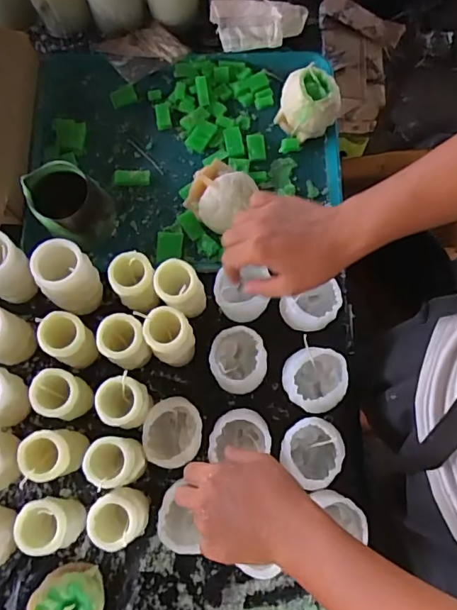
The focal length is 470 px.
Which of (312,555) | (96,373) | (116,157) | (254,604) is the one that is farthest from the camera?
(116,157)

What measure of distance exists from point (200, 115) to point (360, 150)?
27.14 inches

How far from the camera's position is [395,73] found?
1456 mm

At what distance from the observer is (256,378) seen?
55.6 cm

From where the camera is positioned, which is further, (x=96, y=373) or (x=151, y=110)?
(x=151, y=110)

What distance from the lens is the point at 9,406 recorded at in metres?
0.524

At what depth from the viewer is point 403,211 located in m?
0.425

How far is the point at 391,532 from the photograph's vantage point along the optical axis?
22.66 inches

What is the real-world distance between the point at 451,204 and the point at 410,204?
0.034 meters

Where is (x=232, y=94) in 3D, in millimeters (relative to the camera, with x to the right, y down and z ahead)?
(5, -311, 699)

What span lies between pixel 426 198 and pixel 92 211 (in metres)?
0.379

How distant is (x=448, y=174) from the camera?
1.330 ft

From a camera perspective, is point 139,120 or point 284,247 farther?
point 139,120

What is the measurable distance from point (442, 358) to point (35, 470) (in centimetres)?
42.0

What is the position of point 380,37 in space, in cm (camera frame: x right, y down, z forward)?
(35.1, -61.9, 109.5)

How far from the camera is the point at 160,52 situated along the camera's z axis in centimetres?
68.6

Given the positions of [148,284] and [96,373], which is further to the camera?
[96,373]

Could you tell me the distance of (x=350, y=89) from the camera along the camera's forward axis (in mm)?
1048

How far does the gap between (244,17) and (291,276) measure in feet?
1.466

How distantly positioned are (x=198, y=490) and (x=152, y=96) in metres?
0.554

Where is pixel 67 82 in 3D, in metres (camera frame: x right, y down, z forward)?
(-0.240, -0.332, 0.707)

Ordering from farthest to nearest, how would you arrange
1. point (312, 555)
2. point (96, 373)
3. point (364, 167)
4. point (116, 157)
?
point (364, 167), point (116, 157), point (96, 373), point (312, 555)

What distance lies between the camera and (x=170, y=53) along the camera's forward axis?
0.682m
